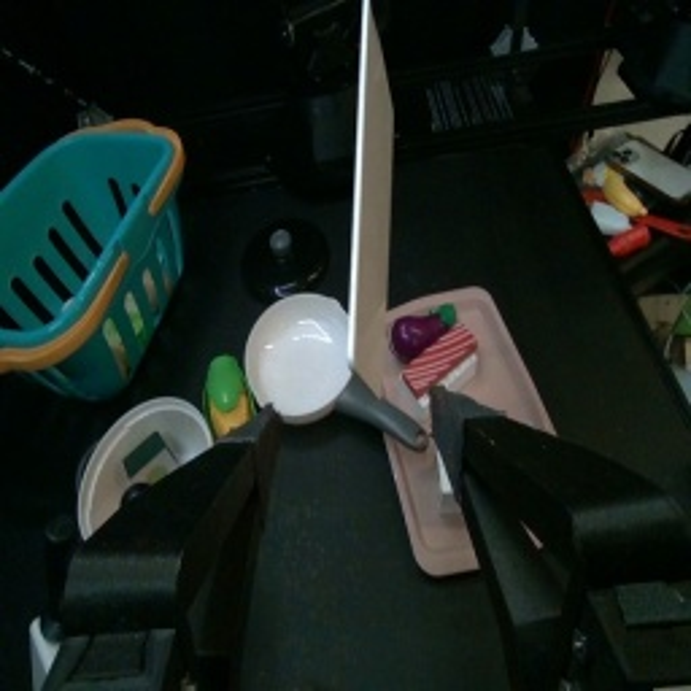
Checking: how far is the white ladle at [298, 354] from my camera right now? About 18.5 inches.
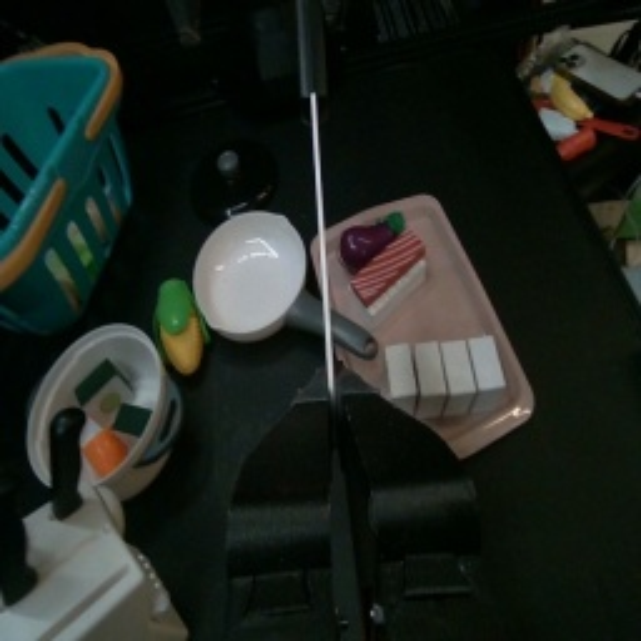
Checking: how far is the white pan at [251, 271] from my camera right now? About 17.3 inches.
